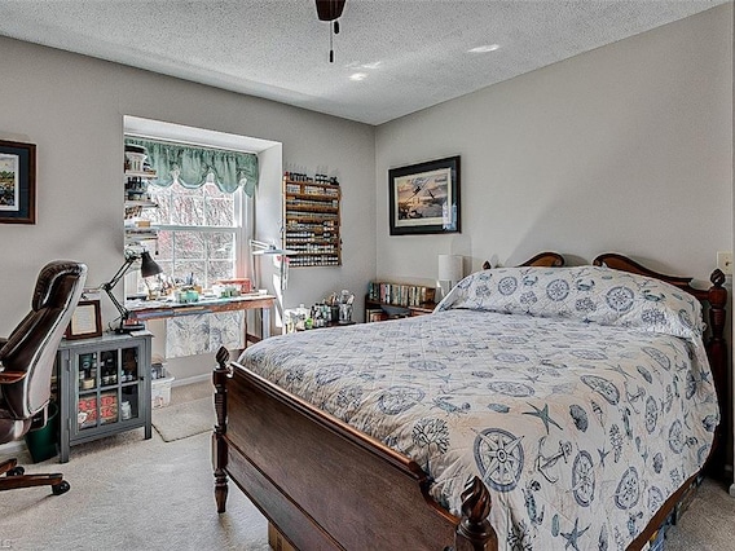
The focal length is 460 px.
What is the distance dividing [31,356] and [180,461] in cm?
107

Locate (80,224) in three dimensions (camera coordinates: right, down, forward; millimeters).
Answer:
(-1923, -343, 3082)

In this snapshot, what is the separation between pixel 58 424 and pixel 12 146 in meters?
1.71

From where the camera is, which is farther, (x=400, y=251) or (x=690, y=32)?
(x=400, y=251)

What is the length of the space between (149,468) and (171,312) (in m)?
1.26

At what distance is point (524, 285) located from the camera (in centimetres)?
294

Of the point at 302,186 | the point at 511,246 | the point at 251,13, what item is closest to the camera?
the point at 251,13

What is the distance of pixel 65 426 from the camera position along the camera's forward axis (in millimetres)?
2686

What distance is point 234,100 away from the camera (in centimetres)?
378

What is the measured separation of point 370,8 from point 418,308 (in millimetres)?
2328

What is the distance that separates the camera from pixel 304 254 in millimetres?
4250

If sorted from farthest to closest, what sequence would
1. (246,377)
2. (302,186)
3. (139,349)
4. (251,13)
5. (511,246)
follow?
1. (302,186)
2. (511,246)
3. (139,349)
4. (251,13)
5. (246,377)

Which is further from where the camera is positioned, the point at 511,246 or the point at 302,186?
the point at 302,186

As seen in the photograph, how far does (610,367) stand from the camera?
5.37 feet

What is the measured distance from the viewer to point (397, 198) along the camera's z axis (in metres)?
4.48

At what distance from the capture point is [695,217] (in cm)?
259

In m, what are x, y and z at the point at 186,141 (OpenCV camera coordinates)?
(-1.56, -1.16, 3.96)

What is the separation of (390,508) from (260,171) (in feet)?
12.4

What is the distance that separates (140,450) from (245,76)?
268cm

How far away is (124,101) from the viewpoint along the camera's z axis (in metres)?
3.24

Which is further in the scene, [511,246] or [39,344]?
[511,246]

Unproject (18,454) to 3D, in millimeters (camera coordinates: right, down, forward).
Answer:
(-2123, 1091, 2798)

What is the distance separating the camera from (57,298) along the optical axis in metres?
2.12
